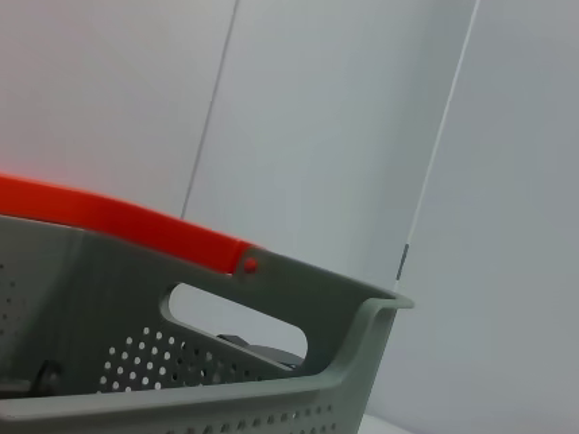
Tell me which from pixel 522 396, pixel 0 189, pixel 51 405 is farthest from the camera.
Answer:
pixel 522 396

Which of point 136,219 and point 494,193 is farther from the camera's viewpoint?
point 494,193

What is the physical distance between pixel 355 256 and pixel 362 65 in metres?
0.202

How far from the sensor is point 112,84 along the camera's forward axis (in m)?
0.559

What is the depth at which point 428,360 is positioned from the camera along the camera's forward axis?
929 millimetres

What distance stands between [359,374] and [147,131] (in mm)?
282

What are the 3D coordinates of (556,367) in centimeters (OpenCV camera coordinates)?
(28.5, 16.1, 86.1)

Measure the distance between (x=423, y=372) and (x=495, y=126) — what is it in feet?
0.959

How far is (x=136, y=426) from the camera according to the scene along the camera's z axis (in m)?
0.263

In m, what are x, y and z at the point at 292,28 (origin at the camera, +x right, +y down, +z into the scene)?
(0.003, -0.156, 0.693)

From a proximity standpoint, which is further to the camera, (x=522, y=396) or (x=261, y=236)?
(x=522, y=396)

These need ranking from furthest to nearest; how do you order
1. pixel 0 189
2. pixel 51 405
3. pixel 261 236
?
pixel 261 236
pixel 0 189
pixel 51 405

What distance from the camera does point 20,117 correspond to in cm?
50.9

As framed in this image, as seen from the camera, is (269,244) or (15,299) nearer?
(15,299)

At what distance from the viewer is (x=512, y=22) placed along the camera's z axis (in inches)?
36.14

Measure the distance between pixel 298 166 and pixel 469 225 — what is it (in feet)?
0.870

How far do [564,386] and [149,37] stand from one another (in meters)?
0.566

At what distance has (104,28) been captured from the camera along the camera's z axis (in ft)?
1.783

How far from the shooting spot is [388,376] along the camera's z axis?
950mm

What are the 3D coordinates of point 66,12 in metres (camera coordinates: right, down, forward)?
(-0.135, -0.124, 0.519)

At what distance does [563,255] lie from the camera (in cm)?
86.8

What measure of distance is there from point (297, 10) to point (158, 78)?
16.2cm

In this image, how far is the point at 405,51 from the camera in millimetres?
851
